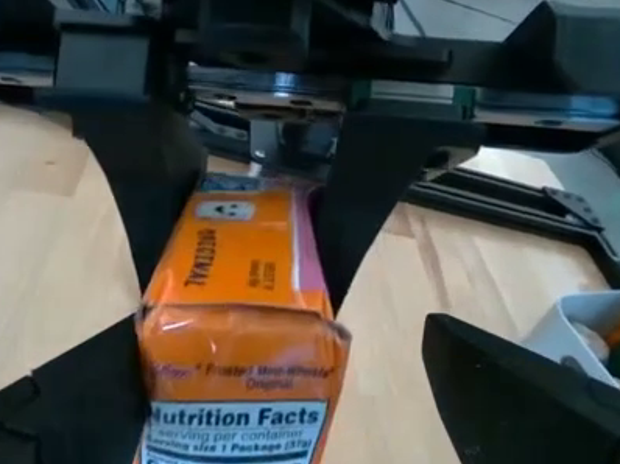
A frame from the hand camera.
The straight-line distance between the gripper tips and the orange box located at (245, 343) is 2.0cm.
